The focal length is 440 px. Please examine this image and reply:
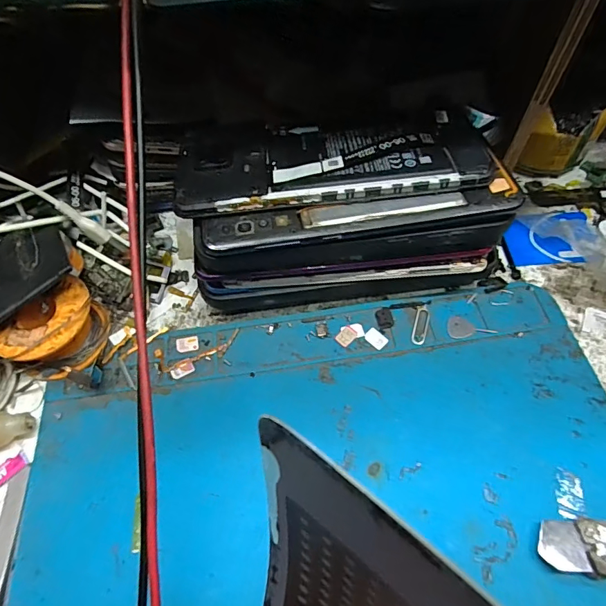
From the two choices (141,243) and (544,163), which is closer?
(141,243)

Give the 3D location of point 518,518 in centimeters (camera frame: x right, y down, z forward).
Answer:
(10.0, 10.0, 20.2)

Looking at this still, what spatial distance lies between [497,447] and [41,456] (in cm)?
22.9

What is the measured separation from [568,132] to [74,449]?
35.3 centimetres

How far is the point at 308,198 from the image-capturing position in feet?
0.69

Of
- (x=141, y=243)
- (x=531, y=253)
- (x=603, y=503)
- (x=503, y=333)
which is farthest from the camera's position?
(x=531, y=253)

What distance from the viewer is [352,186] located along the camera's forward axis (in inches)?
8.23

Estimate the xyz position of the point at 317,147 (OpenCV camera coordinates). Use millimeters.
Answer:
(7, -82, 230)

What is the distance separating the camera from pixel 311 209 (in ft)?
0.70

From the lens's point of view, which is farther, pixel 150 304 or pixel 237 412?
pixel 150 304

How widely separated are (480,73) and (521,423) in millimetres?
216

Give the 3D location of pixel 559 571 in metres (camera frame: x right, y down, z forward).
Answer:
(0.109, 0.114, 0.186)

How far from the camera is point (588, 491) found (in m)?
0.21

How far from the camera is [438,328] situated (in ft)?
0.84

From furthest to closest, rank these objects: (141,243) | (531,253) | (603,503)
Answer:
1. (531,253)
2. (603,503)
3. (141,243)

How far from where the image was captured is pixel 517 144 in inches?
11.03

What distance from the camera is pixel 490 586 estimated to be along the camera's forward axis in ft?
0.62

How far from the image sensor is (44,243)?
0.25m

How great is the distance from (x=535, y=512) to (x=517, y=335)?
0.310 feet

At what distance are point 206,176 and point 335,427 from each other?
14.4cm

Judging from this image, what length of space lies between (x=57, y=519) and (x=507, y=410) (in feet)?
0.75

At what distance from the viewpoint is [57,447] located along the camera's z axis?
8.80 inches

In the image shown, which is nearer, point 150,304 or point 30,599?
point 30,599
